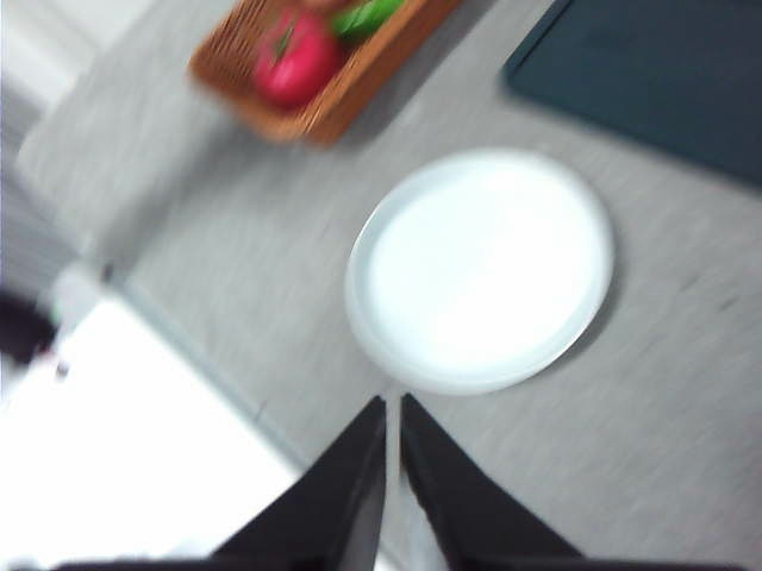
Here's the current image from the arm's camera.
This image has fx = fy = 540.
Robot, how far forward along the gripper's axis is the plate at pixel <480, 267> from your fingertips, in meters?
~0.266m.
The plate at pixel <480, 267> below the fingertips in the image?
No.
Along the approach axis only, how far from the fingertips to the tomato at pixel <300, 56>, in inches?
~16.6in.
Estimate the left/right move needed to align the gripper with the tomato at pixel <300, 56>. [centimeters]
Left by 8.1cm.
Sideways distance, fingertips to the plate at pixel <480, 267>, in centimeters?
Right by 6.5cm.
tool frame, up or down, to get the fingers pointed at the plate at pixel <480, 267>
Down.
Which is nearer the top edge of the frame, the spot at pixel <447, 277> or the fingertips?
The spot at pixel <447, 277>.
